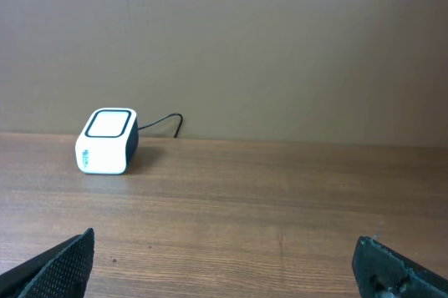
Report the distance the white barcode scanner lies ahead of the fingertips along the gripper's heading. Answer in a sentence.

I'd say 14.4 in.

Quick one: lateral offset from the jaws to the white barcode scanner? Tell me briefly.

Close to 8.1 in left.

